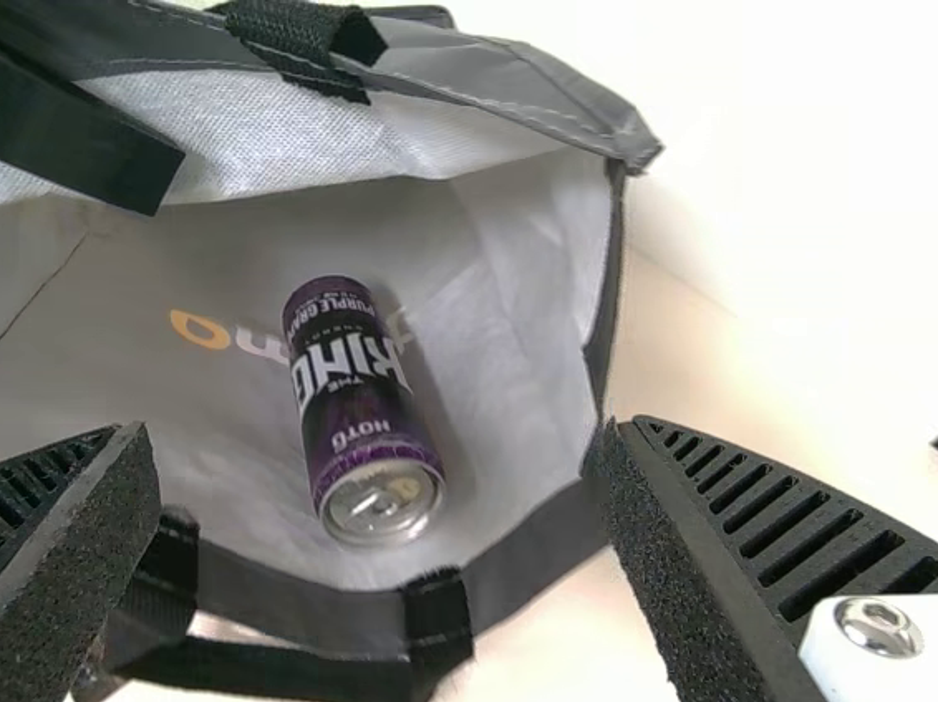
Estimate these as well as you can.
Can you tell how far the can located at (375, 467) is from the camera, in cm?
around 26.0cm

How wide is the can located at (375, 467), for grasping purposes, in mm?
around 51mm

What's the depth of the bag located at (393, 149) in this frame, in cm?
around 20.5cm

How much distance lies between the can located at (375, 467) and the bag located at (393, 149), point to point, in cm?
around 12.0cm

